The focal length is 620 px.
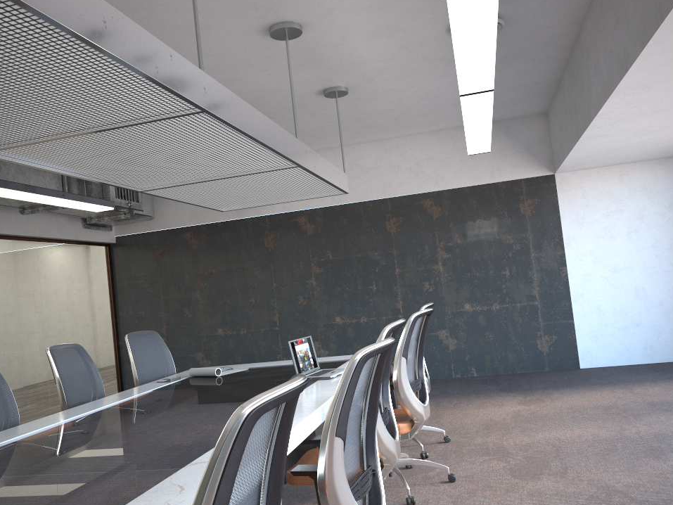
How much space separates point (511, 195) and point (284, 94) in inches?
142

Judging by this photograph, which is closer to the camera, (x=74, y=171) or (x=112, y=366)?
(x=74, y=171)

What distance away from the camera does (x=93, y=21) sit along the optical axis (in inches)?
85.7

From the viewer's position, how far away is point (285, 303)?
353 inches

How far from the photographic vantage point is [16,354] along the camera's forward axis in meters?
7.51

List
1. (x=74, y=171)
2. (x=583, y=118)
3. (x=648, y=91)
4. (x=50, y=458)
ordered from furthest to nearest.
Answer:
(x=583, y=118) > (x=648, y=91) > (x=74, y=171) > (x=50, y=458)

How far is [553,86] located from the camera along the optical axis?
7.05m

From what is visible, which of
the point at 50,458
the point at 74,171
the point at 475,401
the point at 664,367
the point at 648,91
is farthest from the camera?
the point at 664,367

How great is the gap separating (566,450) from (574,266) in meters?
4.00

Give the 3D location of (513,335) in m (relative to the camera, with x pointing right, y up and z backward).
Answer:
(2.33, -1.10, -8.24)

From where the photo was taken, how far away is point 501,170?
27.4 feet

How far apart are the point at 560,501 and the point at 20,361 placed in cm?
649

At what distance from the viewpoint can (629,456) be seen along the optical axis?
169 inches

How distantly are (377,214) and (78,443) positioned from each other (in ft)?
20.2

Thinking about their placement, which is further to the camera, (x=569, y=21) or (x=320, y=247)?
(x=320, y=247)

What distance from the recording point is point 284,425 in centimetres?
159

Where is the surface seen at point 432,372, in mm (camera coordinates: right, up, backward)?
(1306, -1626, -8458)

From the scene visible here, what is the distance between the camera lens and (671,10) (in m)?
3.10

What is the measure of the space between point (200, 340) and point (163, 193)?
4.45m

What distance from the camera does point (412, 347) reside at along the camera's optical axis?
13.9 feet

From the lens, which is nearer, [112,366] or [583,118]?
[583,118]

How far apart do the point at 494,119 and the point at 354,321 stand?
3.32 meters

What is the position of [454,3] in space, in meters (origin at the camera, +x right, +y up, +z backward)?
(0.48, 1.01, -2.54)
